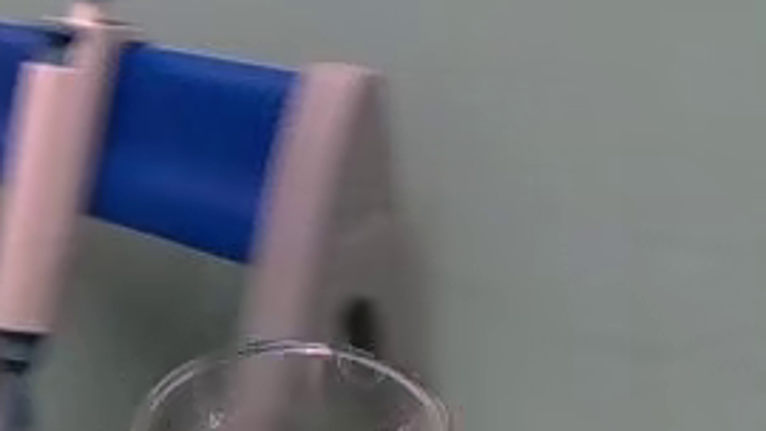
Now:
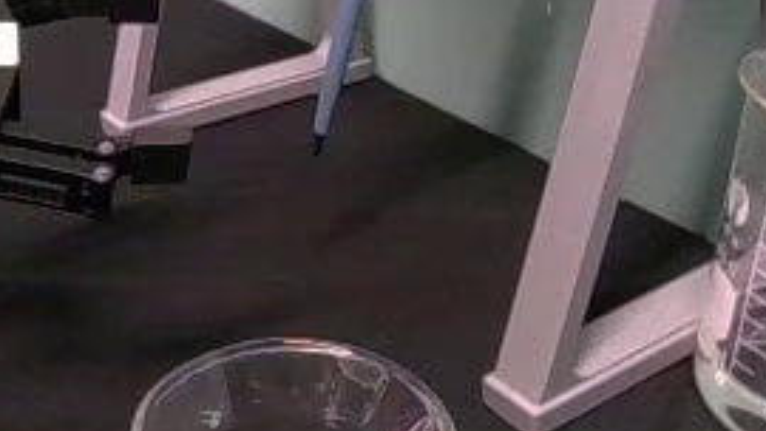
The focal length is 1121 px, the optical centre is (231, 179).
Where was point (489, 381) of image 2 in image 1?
out of view
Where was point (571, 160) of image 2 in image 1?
out of view
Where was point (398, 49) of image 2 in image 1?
[55, 420]
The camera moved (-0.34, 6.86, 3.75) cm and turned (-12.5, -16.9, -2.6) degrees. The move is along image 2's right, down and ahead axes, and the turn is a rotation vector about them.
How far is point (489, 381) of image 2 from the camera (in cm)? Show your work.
Same point in image 1: out of view, so can't triangulate
Estimated depth ≈ 38.3 cm
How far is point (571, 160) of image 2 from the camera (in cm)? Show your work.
Same point in image 1: out of view, so can't triangulate
Estimated depth ≈ 35.1 cm
